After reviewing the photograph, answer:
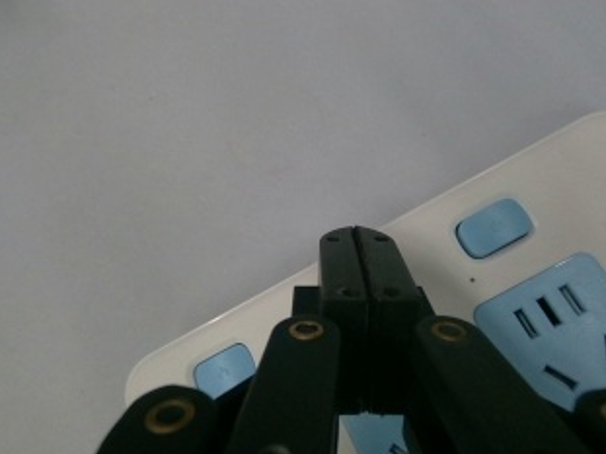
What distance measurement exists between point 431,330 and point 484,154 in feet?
0.322

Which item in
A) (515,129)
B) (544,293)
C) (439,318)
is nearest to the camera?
(439,318)

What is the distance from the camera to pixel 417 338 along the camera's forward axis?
0.218 ft

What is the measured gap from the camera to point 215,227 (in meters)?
0.163

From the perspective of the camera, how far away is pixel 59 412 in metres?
0.159

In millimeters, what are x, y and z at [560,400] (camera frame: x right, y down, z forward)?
(61, 41, 98)

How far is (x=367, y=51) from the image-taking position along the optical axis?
0.167m

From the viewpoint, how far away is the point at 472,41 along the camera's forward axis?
0.158m

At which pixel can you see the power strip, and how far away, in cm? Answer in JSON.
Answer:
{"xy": [581, 191], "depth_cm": 10.9}

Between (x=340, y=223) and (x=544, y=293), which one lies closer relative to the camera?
(x=544, y=293)

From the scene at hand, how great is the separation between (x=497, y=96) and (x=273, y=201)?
0.293ft

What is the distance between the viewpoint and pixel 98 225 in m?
0.176

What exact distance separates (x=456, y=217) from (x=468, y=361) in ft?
0.204

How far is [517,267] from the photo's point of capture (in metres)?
0.108

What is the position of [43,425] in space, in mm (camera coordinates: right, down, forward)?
(-98, 75, 159)

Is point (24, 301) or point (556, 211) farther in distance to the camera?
point (24, 301)

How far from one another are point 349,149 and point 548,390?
9.9 cm

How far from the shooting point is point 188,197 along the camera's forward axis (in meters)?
0.169
